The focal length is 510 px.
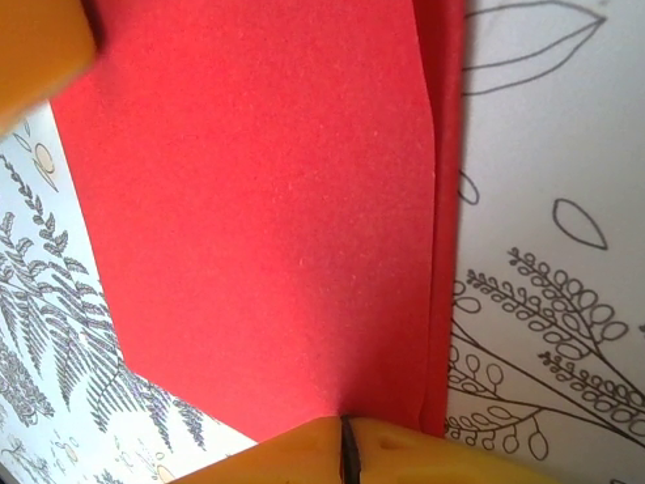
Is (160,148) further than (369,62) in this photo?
Yes

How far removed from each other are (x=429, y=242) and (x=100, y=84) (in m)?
0.069

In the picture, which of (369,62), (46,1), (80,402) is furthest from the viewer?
(80,402)

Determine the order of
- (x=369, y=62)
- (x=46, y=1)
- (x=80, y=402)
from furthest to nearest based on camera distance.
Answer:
(x=80, y=402), (x=46, y=1), (x=369, y=62)

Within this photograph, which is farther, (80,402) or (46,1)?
(80,402)

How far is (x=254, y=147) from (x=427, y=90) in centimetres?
3.0

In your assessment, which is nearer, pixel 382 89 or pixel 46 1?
pixel 382 89

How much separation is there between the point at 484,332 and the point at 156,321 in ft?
0.266

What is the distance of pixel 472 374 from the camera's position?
70 mm

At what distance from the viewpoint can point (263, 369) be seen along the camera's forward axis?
0.100 meters

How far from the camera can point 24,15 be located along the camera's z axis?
0.259ft

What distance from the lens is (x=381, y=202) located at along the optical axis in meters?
0.067

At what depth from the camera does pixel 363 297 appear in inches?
3.00

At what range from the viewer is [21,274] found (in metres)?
0.166

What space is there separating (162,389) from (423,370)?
0.084 m

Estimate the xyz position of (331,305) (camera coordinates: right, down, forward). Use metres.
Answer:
(0.002, 0.010, 0.081)

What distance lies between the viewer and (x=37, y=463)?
263mm

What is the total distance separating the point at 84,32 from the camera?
0.288ft

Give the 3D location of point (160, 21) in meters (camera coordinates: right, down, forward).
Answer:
(-0.025, -0.034, 0.080)

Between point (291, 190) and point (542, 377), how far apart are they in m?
0.043

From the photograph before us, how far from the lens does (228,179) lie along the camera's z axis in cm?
8.5

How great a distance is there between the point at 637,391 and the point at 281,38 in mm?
61

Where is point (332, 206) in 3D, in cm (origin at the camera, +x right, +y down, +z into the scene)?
(0.2, -0.5, 7.3)
